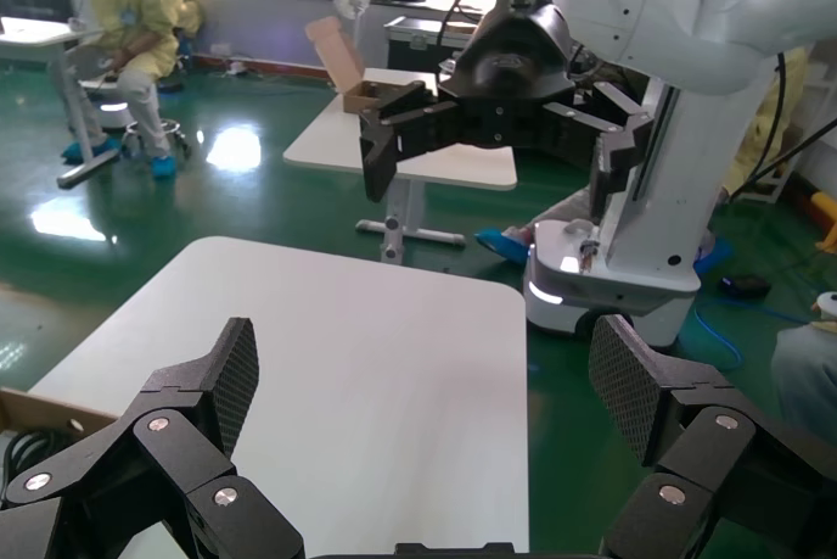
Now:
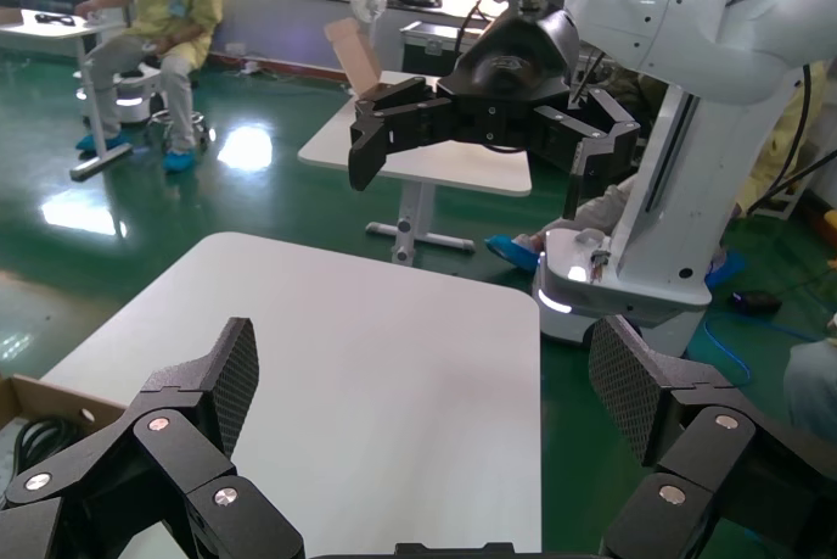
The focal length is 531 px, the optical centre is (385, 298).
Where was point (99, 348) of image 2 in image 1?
[87, 358]
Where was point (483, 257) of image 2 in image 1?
[473, 251]
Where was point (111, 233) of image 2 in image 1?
[101, 239]
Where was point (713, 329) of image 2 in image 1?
[703, 315]
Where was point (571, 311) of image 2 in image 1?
[562, 302]
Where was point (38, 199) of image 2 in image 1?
[26, 208]
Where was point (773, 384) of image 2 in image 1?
[764, 367]
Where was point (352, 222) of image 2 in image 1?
[341, 221]
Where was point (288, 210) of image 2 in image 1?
[277, 210]
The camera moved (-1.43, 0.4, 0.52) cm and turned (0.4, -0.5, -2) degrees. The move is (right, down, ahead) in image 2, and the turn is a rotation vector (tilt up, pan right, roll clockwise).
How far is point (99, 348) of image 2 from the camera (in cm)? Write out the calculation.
In image 1: (87, 358)
Lens distortion: small
With the camera's turn undone = (87, 358) rotated by (-0.4, 0.5, 2) degrees = (91, 351)
Disparity in x = 91 - 99 = -8 px, too small to triangulate
Estimated depth ≈ 68.3 cm
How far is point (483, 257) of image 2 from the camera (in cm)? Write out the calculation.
In image 1: (473, 251)
Lens distortion: small
With the camera's turn undone = (473, 251) rotated by (-0.4, 0.5, 2) degrees = (479, 258)
Disparity in x = 479 - 483 = -4 px, too small to triangulate
Estimated depth ≈ 255.8 cm
